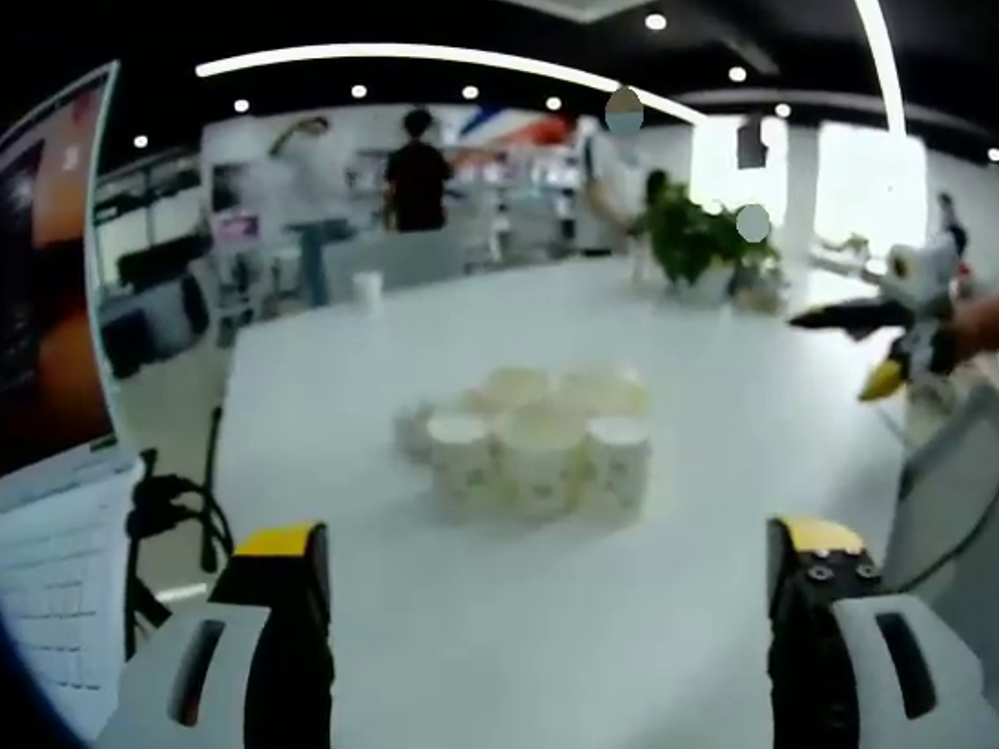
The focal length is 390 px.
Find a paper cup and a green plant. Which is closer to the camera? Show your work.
Paper cup: pixel (540, 436), depth ≈ 30.0 cm
Green plant: pixel (690, 239), depth ≈ 84.9 cm
Compare the depths: 30.0 < 84.9
Closer to the camera: paper cup
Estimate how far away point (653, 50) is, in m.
3.153
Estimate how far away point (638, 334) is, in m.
0.736
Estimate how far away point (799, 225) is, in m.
4.057
